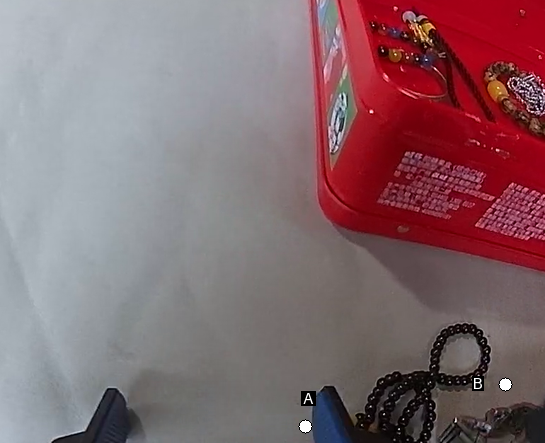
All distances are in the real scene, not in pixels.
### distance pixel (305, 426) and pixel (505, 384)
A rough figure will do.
87 millimetres

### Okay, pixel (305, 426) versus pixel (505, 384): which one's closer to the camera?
pixel (305, 426)

